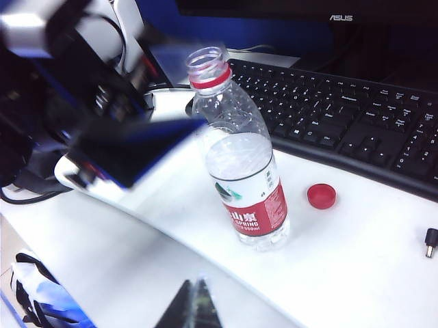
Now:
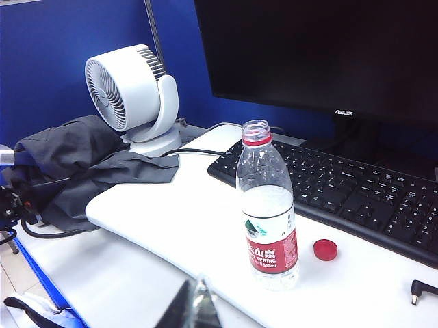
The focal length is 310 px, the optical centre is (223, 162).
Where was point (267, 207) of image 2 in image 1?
[238, 167]
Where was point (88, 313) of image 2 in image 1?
[68, 286]
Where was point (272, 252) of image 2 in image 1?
[252, 215]
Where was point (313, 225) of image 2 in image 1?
[307, 166]
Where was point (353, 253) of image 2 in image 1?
[355, 196]
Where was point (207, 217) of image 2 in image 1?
[187, 167]
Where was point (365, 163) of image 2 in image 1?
[371, 81]
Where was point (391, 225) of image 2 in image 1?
[401, 160]
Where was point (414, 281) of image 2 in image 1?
[429, 230]
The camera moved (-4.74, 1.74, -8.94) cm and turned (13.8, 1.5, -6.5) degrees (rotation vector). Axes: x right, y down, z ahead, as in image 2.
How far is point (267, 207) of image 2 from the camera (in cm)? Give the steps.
Match in image 1: (238, 167)
Lens distortion: small
Without the rotation = (238, 167) rotated by (-13.8, -1.5, 6.5) degrees = (225, 245)
Shift in x = 225 - 267 = -42 px
Pixels from centre = 225 - 223 = 2 px
Depth = (focal length * move right - pixels from centre * move ahead) / shift = (310 * (-4.74) - 2 * (-8.94)) / (-42) = (-1469.4 - (-17.88)) / (-42) = -1451.52 / (-42) = 34.6 cm
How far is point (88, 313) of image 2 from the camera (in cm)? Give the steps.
Match in image 1: (68, 286)
Lens distortion: small
Without the rotation = (68, 286) rotated by (-13.8, -1.5, 6.5) degrees = (16, 364)
Shift in x = 16 - 88 = -72 px
Pixels from centre = 16 - 223 = -207 px
Depth = (focal length * move right - pixels from centre * move ahead) / shift = (310 * (-4.74) - (-207) * (-8.94)) / (-72) = (-1469.4 - 1850.58) / (-72) = -3319.98 / (-72) = 46.1 cm
